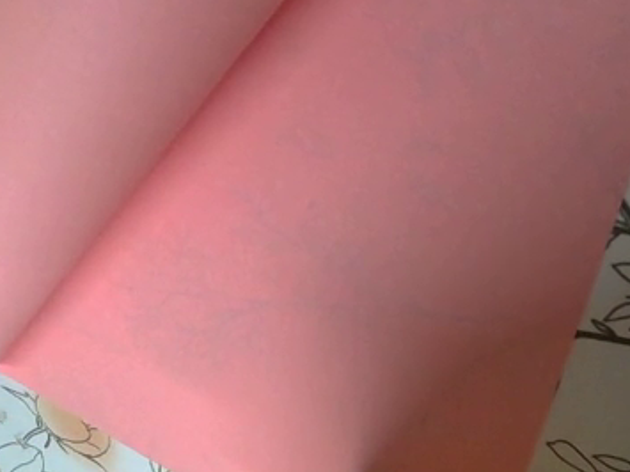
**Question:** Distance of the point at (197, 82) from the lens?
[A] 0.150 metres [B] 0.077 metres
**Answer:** B

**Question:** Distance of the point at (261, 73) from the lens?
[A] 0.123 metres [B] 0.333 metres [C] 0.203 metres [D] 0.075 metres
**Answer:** D

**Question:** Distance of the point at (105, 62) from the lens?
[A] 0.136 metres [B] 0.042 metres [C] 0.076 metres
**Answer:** C

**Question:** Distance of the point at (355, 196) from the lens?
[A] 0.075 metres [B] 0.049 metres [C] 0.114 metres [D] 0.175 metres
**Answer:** A

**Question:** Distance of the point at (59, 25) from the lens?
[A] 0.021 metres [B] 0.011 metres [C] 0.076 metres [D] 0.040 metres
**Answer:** C

